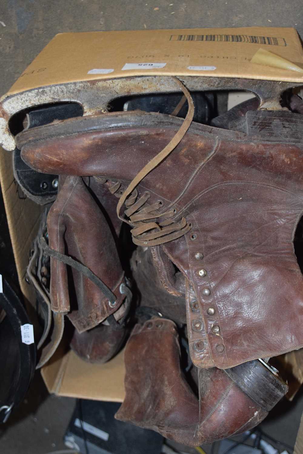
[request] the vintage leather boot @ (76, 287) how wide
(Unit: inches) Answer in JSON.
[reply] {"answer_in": 3}
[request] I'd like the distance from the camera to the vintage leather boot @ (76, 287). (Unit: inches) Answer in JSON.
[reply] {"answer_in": 29}
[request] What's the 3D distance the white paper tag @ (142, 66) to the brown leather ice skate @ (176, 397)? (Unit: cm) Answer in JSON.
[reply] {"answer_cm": 40}
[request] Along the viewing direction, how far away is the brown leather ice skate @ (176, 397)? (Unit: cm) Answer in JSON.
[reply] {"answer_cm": 74}
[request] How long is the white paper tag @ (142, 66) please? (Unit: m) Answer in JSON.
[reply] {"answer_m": 0.04}
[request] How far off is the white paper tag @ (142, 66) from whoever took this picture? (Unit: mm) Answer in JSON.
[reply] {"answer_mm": 590}
